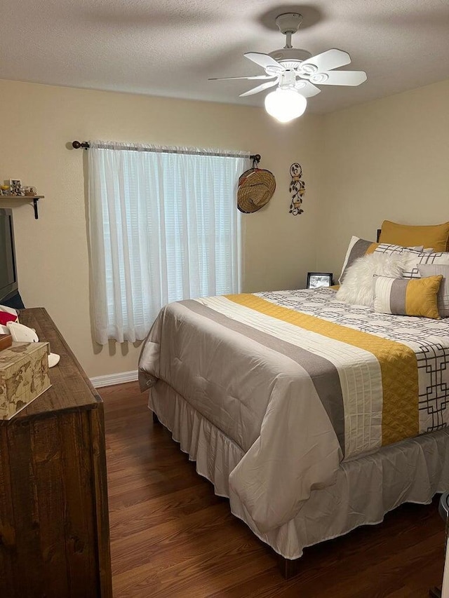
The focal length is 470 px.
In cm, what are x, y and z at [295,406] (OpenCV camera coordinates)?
(28, 42, 183)

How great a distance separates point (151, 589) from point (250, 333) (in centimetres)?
121

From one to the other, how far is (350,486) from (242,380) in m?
0.66

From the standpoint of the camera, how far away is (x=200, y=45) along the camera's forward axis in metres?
2.68

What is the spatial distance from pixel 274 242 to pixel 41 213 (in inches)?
86.4

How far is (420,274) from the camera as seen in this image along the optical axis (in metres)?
2.93

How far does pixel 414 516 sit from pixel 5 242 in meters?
2.73

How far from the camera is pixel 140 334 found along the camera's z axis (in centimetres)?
407

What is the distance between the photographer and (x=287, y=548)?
6.17 ft

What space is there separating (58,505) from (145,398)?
2.43 meters

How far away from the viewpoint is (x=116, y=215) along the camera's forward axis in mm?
3811

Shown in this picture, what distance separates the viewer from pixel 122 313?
3951 mm

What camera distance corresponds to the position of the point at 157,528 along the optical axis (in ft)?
7.32

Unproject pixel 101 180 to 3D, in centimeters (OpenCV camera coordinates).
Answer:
(-98, -94, 370)

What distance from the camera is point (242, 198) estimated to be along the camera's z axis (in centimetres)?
427

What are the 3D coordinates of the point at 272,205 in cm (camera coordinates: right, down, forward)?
(47, -92, 455)

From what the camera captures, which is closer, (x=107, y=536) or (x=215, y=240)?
(x=107, y=536)

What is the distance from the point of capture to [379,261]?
3.13m

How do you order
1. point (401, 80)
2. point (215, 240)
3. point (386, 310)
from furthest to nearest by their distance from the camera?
point (215, 240)
point (401, 80)
point (386, 310)

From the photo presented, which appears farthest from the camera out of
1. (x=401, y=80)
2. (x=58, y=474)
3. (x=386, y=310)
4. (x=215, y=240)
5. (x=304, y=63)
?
(x=215, y=240)

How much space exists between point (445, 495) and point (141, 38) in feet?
8.48

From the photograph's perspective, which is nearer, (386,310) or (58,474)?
(58,474)

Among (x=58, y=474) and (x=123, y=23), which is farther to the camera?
(x=123, y=23)
